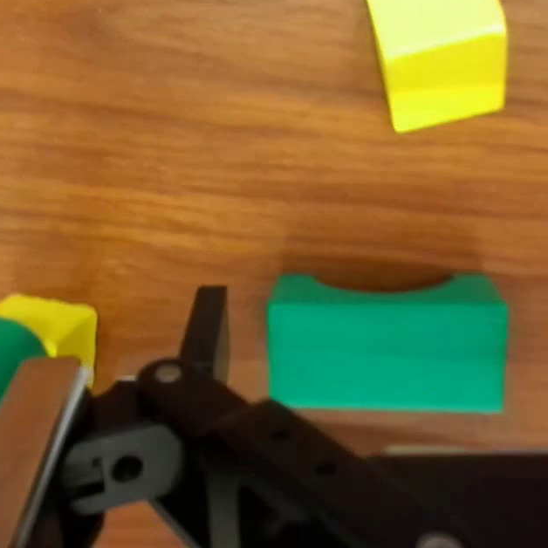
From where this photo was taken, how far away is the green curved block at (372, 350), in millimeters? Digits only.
157

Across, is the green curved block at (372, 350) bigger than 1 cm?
Yes.

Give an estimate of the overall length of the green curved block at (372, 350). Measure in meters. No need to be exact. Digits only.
0.06

